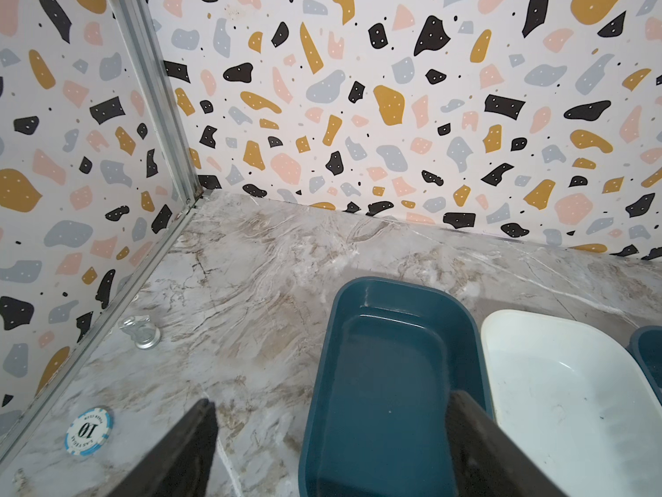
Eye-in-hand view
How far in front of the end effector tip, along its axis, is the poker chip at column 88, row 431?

5.0 inches

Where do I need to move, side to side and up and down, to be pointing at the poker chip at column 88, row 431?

9.5 inches to the left, 8.1 inches down

